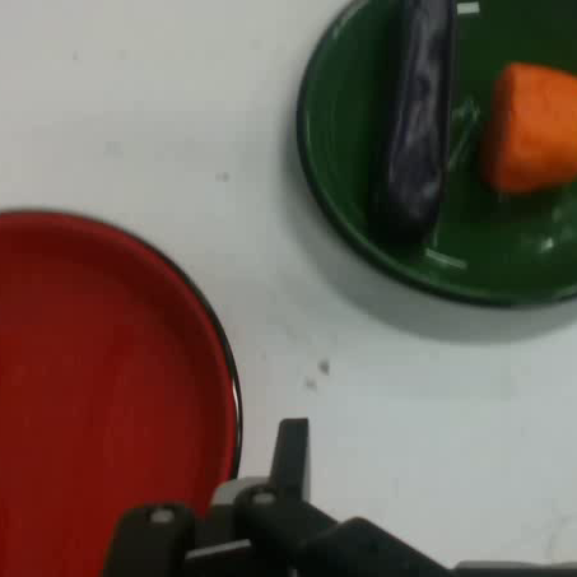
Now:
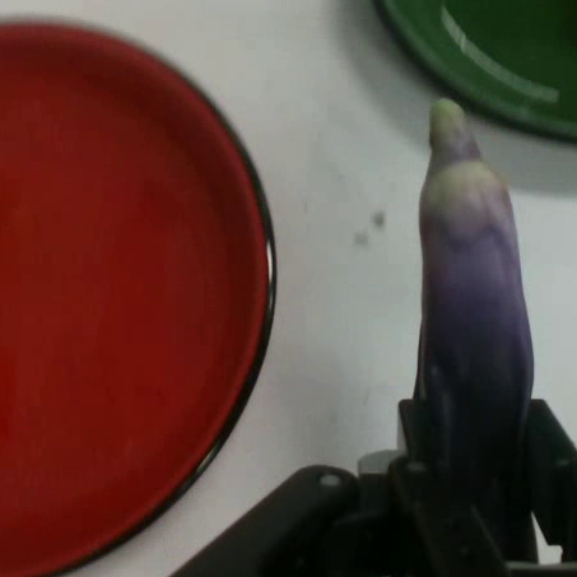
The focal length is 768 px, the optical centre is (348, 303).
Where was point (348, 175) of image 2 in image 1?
[298, 330]
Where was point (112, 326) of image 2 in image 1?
[101, 466]
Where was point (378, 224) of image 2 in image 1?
[324, 370]
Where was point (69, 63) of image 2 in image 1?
[67, 248]
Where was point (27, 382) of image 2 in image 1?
[26, 519]
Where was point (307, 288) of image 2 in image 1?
[267, 425]
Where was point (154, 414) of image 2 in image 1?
hidden
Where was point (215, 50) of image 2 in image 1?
[187, 232]
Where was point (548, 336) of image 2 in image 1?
[466, 458]
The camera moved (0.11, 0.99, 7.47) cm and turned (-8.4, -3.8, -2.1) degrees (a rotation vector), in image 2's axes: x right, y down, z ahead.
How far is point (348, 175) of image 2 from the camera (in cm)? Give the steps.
Same point in image 1: (298, 330)
Lens distortion: small
Corrected for the turn = (298, 330) rotated by (8.4, 3.8, 2.1) degrees = (350, 216)
Parallax in y = 216 - 175 = 41 px
Pixels from centre = 216 - 303 = -87 px
Depth = (focal length * move down - pixels from centre * move ahead) / parallax = (768 * 0.99 - (-87) * 7.47) / 41 = (760.32 - (-649.89)) / 41 = 1410.21 / 41 = 34.4 cm
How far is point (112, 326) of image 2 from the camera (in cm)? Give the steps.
Same point in image 1: (101, 466)
Lens distortion: small
Corrected for the turn = (101, 466) rotated by (8.4, 3.8, 2.1) degrees = (157, 341)
Parallax in x = 157 - 112 = 45 px
Pixels from centre = 157 - 348 = -191 px
Depth = (focal length * move right - pixels from centre * move ahead) / parallax = (768 * 0.11 - (-191) * 7.47) / 45 = (84.48 - (-1426.77)) / 45 = 1511.25 / 45 = 33.6 cm
